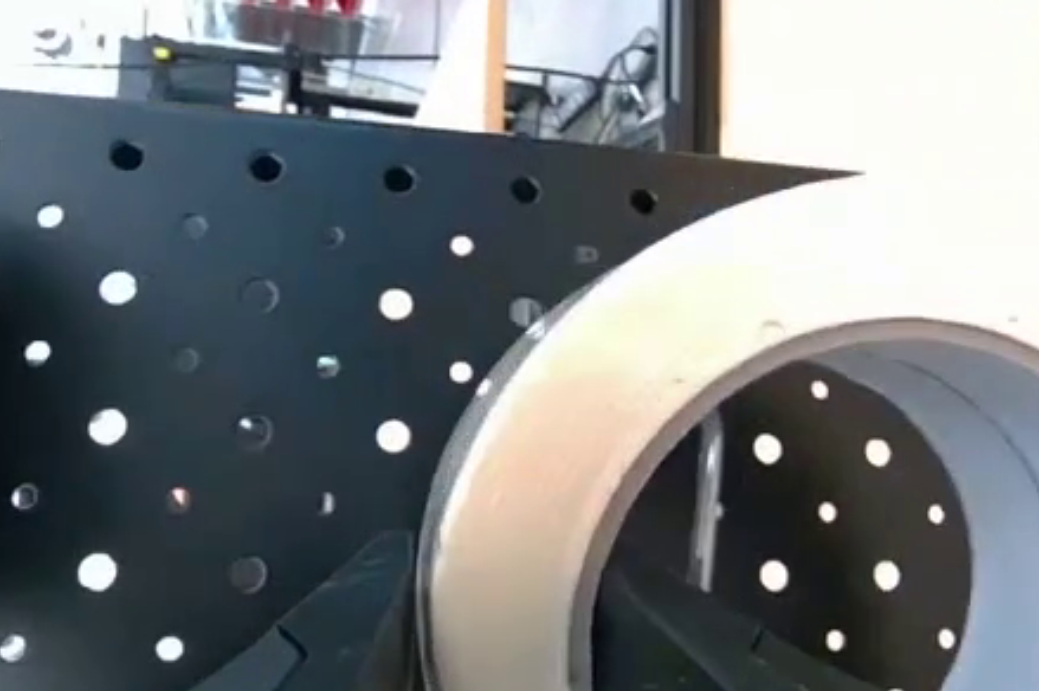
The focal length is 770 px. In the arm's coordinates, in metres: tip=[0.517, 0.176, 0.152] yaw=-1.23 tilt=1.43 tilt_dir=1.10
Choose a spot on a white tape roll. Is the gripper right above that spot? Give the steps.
White tape roll: at (784, 474)
Spot straight below the gripper: (507, 566)
Gap right in the picture ~ -0.014 m (measured parallel to the ground, though from here the point appears right of the landing spot)
Gap up in the picture ~ 0.025 m
Picture right, in the arm's axes = (cos(yaw), sin(yaw)) = (cos(-1.23), sin(-1.23)) = (0.334, -0.942)
Picture up, in the arm's axes = (-sin(yaw), cos(yaw)) = (0.942, 0.334)
Move = gap right * picture right + gap up * picture up = -0.014 * (0.334, -0.942) + 0.025 * (0.942, 0.334) = (0.019, 0.022) m
Goal = tip + move = (0.517, 0.176) + (0.019, 0.022) = (0.536, 0.198) m
Length of the move = sqrt(0.019**2 + 0.022**2) = 0.029 m
Lined up (within 0.02 m)? 0.029 >= 0.02, so no
